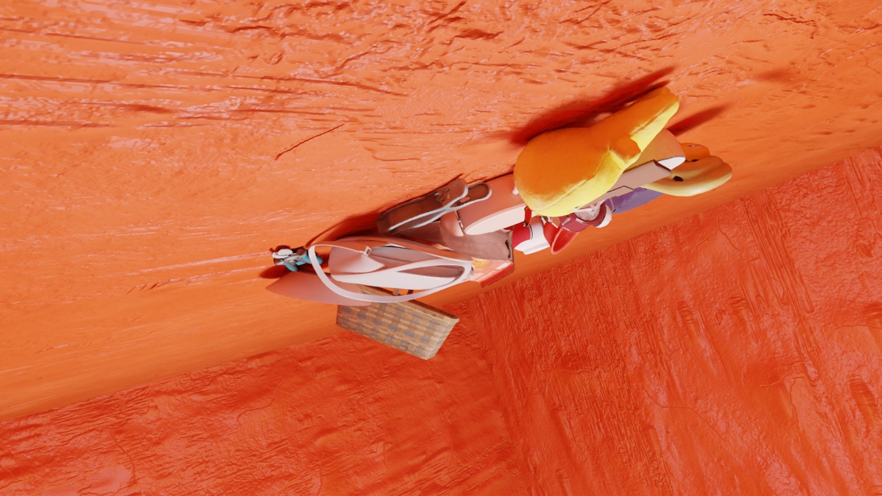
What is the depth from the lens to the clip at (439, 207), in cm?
82.9
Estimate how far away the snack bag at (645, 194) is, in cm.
116.7
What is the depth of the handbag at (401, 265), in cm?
88.3
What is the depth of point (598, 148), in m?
0.64
